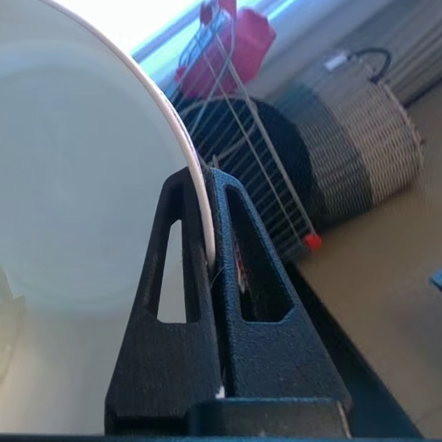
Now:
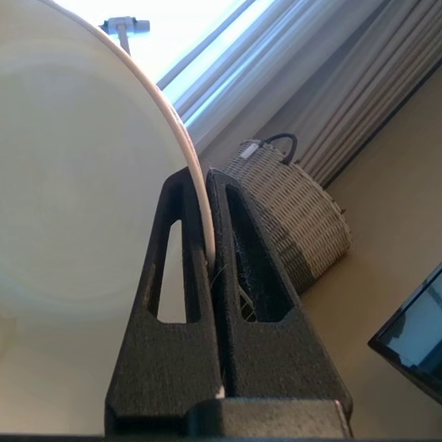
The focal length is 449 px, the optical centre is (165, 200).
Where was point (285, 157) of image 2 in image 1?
[375, 74]
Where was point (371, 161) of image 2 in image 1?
out of view
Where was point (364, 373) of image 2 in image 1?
[410, 303]
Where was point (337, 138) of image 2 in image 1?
[427, 61]
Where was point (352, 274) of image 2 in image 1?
[414, 207]
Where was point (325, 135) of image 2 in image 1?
[414, 55]
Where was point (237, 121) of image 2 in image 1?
[321, 27]
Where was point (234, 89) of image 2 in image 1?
out of view
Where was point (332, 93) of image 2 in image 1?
[434, 8]
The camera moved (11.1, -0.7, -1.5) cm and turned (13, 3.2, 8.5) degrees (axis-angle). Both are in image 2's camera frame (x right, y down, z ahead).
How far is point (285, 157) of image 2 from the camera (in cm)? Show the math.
In image 1: (375, 74)
Lens distortion: small
With the camera's turn undone = (375, 74) rotated by (-13, -3.2, -8.5) degrees = (325, 155)
Disparity in x = 325 − 285 = 40 px
Pixels from centre = 325 − 165 = 160 px
Depth = (focal length × move right − pixels from centre × move ahead) / disparity = (449 × 11.1 − 160 × (-1.5)) / 40 = (4983.9 − (-240)) / 40 = 5223.9 / 40 = 130.6 cm
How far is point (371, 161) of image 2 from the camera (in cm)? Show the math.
In image 1: out of view, so can't triangulate
Depth by eye ≈ 160.0 cm
